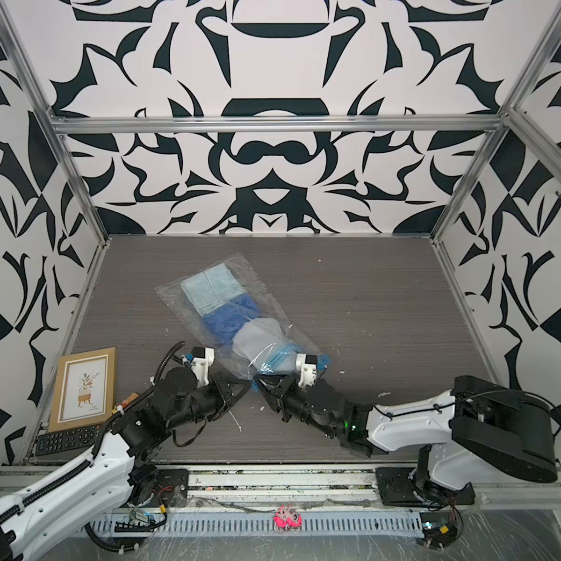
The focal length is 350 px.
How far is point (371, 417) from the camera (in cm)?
62.6
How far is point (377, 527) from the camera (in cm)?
71.7
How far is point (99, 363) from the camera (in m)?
0.920
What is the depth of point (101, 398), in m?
0.866
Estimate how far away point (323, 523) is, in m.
0.721
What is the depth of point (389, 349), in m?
0.968
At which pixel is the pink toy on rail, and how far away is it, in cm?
(284, 517), 71.2 cm
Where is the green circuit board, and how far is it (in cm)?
(440, 529), 71.6 cm
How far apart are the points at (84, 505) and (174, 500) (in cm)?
22.0
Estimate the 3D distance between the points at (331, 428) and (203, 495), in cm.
32.3
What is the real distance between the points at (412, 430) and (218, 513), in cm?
44.8
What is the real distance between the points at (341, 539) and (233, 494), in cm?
23.1
